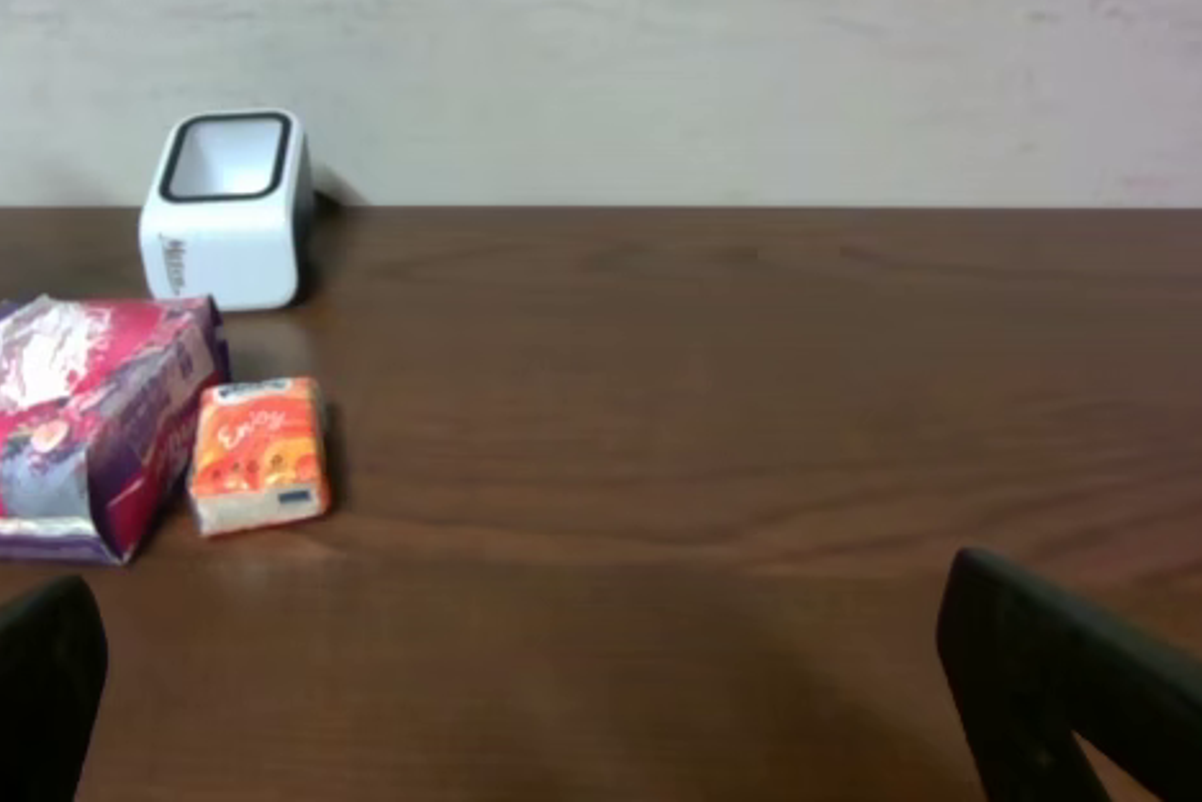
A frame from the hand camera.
Operator: If told to leave out the wider object, which of the box at pixel 11,456 or the orange bar wrapper would you keep?
Robot: the orange bar wrapper
Operator: The box at pixel 11,456 lands on which side, right or left, if the image is flipped top-to-bottom?
Robot: left
Operator: Suppose you set the box at pixel 11,456 and the orange bar wrapper one over the other. Which one could be fully concealed beneath the other, the box at pixel 11,456 or the orange bar wrapper?
Robot: the orange bar wrapper
